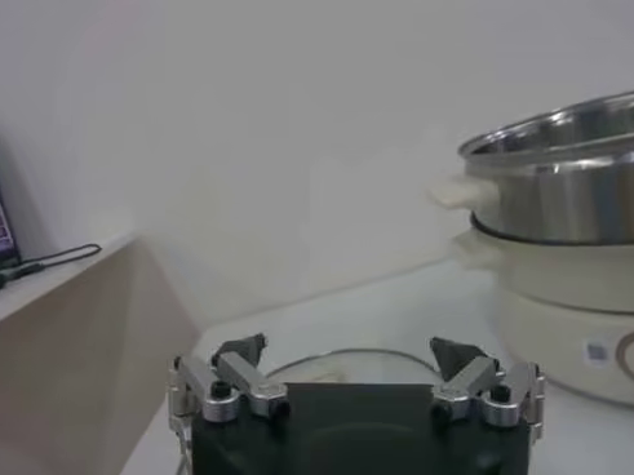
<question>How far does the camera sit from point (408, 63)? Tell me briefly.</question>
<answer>The depth of point (408, 63) is 653 mm.</answer>
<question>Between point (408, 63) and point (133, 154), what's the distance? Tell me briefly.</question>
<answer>Between point (408, 63) and point (133, 154), the distance is 473 mm.</answer>
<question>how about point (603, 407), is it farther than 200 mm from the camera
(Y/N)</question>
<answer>Y</answer>
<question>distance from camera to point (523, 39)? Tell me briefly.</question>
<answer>Along the camera's viewing axis, point (523, 39) is 629 mm out.</answer>
